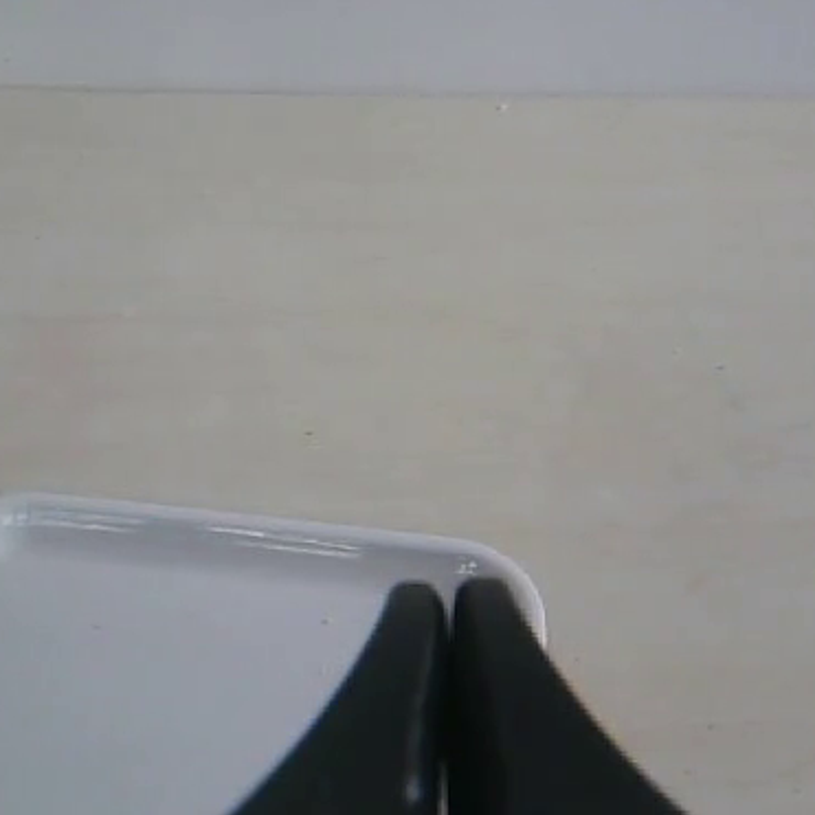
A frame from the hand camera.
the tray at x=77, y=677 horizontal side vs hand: Left.
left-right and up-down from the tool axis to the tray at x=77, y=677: Left 106 millimeters, down 121 millimeters.
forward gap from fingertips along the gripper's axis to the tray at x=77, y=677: 163 millimeters.
